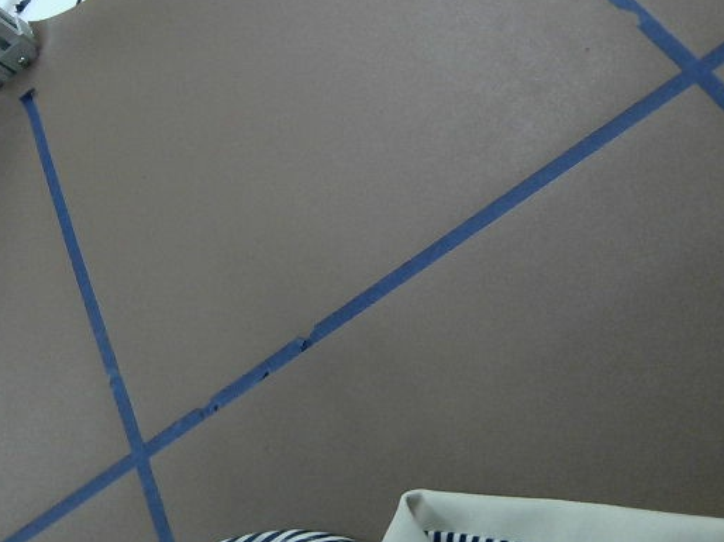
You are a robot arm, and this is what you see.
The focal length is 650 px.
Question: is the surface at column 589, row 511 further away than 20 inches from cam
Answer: Nope

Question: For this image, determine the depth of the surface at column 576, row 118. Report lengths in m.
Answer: Roughly 0.364 meters.

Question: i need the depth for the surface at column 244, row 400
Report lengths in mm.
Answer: Close to 393 millimeters.

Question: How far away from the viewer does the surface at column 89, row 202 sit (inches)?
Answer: Somewhere near 19.7 inches.

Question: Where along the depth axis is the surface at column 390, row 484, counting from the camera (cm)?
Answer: The depth is 34.3 centimeters.

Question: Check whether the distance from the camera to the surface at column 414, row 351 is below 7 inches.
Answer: Nope

